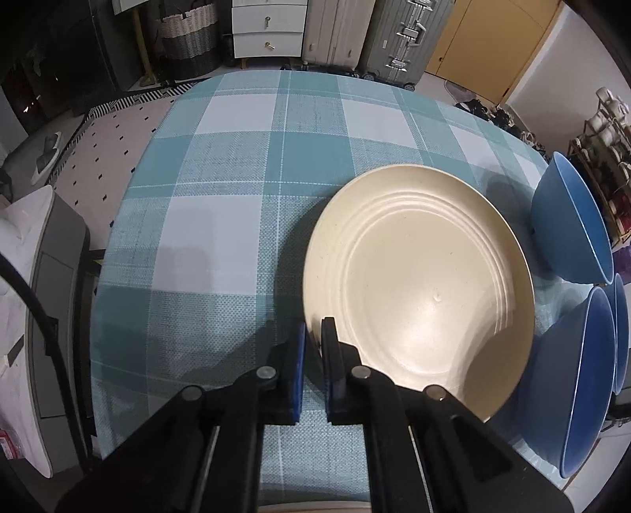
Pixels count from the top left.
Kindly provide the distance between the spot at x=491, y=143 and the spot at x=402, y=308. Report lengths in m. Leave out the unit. 0.314
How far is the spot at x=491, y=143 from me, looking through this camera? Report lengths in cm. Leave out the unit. 25.8
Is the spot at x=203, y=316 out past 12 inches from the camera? no
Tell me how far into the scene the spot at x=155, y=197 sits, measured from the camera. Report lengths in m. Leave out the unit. 0.161
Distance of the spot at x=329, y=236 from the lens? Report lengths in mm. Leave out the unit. 147
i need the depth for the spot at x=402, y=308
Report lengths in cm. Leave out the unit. 15.1
